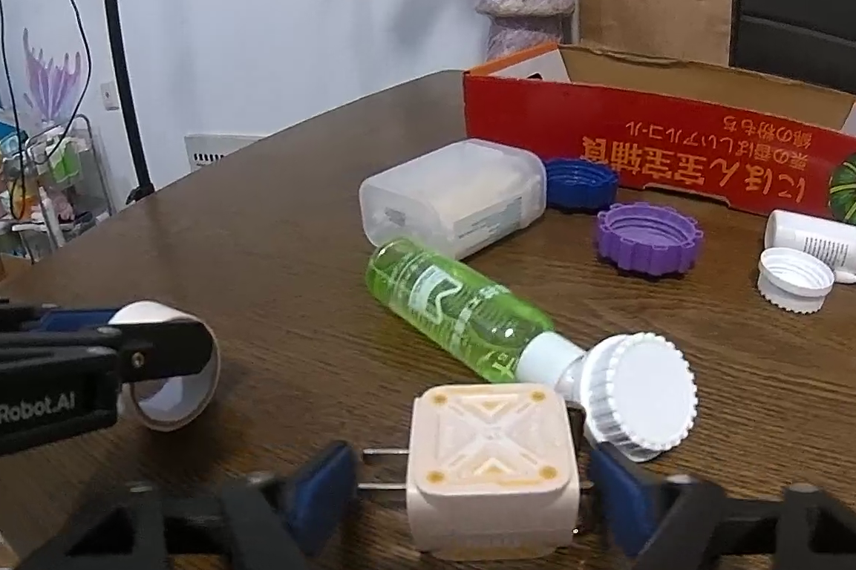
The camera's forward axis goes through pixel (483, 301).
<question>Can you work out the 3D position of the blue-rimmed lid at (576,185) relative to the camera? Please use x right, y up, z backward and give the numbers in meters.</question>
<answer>(0.060, 0.080, -0.316)</answer>
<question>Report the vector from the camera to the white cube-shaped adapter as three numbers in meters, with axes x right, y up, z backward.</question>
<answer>(0.005, -0.036, -0.135)</answer>
